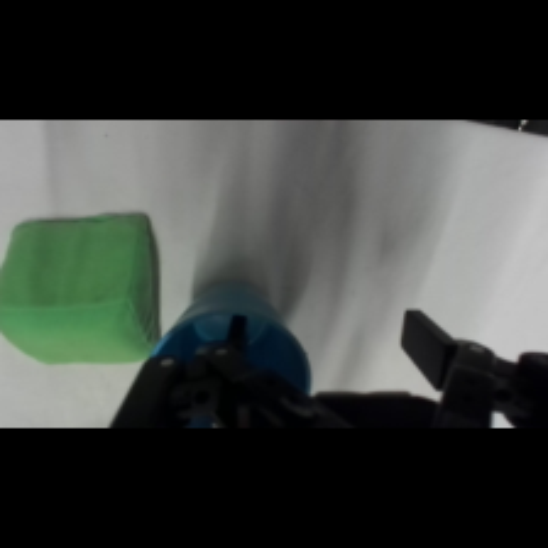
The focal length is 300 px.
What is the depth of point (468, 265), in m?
0.223
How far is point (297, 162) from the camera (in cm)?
19.2
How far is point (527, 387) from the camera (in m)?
0.104
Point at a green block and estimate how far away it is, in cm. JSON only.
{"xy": [81, 289], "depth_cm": 16.4}
